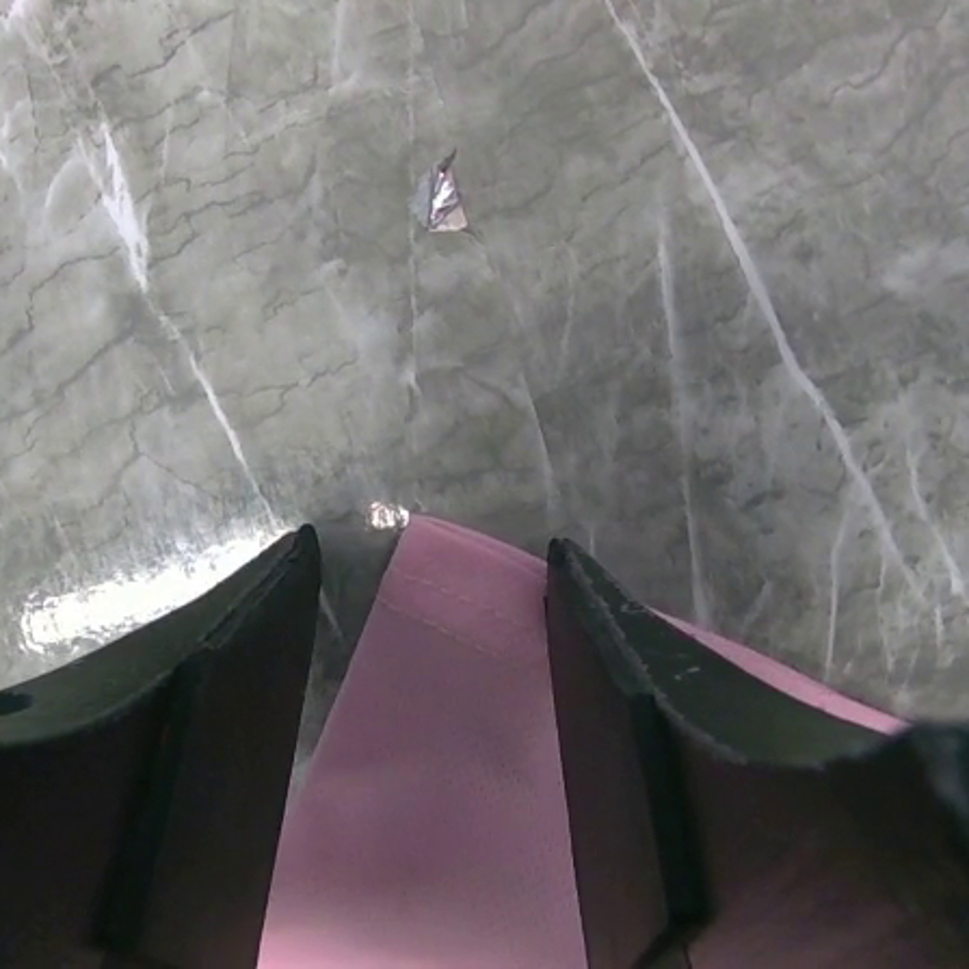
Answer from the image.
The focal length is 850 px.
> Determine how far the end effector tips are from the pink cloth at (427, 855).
That's about 0.053 m.
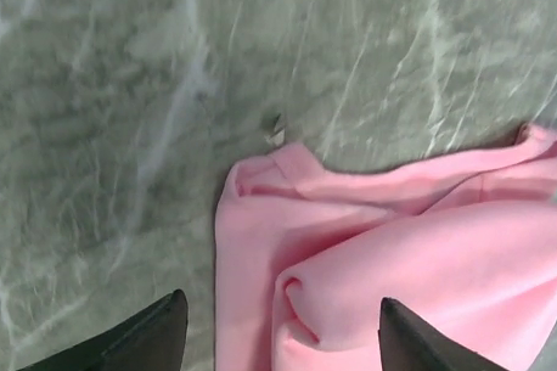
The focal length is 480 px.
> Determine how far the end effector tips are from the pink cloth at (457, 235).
That's about 0.115 m.
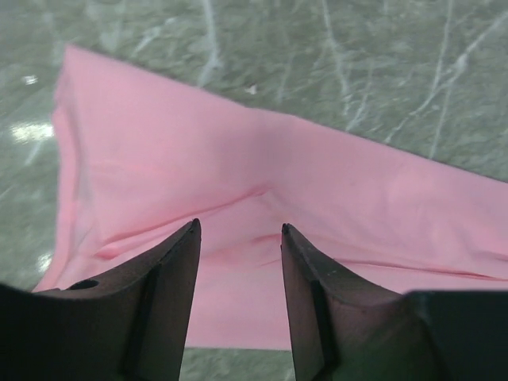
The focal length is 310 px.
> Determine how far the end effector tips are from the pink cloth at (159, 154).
That's about 0.151 m.
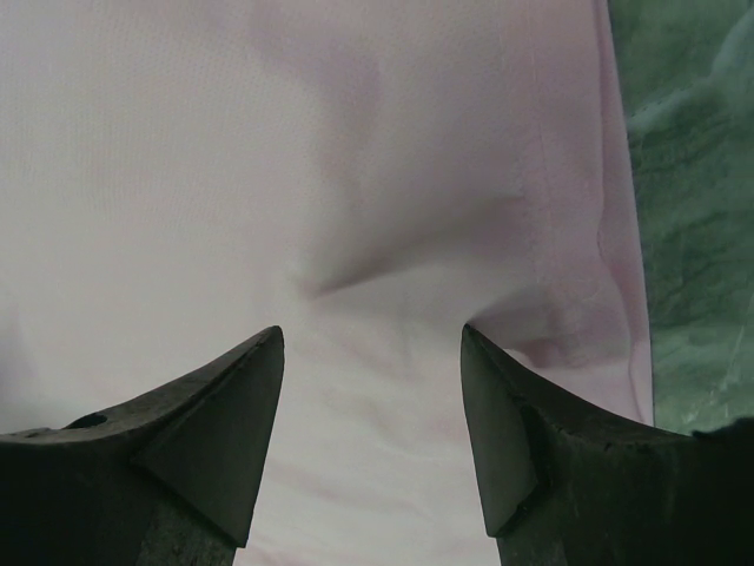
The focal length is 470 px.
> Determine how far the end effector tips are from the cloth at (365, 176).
That's about 0.051 m.
